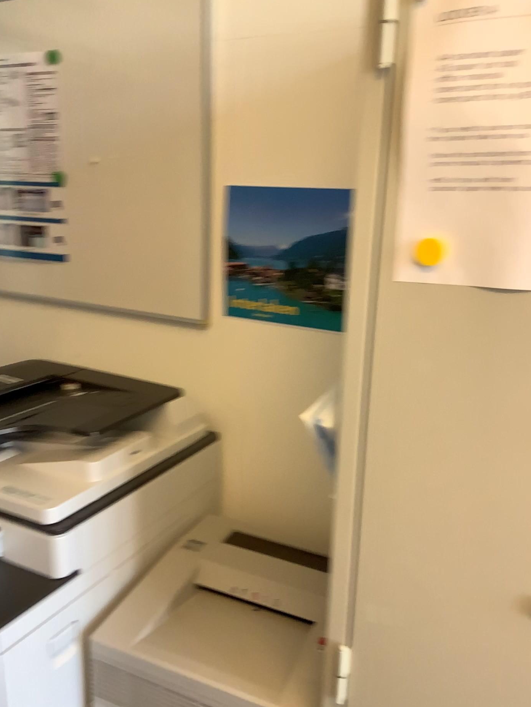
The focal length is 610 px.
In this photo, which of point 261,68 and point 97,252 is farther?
point 97,252

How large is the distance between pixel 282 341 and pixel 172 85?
24.1 inches

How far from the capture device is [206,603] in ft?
3.87

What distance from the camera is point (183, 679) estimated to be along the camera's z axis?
1.01 metres

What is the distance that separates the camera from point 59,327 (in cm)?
169

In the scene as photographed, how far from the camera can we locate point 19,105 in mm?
1569

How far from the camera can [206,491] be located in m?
1.41

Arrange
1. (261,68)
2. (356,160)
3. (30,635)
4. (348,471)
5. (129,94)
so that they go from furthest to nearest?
1. (129,94)
2. (261,68)
3. (30,635)
4. (348,471)
5. (356,160)

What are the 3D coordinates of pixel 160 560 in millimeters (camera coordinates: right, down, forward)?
(-209, 415, 1233)

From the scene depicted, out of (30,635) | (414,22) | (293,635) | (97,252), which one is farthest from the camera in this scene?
(97,252)

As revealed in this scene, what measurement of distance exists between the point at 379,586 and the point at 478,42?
24.8 inches

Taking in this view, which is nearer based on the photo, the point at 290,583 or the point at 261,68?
the point at 290,583

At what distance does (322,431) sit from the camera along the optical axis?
997 millimetres

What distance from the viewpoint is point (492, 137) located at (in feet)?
1.97

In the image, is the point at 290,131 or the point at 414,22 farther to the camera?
the point at 290,131

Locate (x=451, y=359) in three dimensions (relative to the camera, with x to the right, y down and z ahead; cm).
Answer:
(20, 1, 67)

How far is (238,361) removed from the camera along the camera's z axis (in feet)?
4.71

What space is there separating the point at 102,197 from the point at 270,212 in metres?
0.47

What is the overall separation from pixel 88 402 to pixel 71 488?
0.28 metres

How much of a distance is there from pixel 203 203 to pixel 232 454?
592 mm

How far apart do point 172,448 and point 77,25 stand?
3.31 feet

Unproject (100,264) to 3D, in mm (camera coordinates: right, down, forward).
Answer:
(-421, -228, 1562)

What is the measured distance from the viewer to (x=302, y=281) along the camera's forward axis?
4.32 feet
